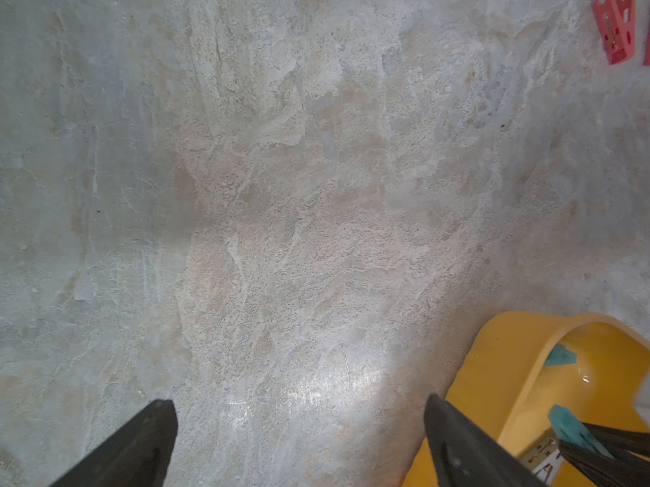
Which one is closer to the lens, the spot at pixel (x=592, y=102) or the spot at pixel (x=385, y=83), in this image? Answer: The spot at pixel (x=385, y=83)
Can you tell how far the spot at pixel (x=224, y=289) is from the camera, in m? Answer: Roughly 0.195m
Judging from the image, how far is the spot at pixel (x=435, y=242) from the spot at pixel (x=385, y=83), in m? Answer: Roughly 0.126m
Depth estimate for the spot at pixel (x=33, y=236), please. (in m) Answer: Roughly 0.165m
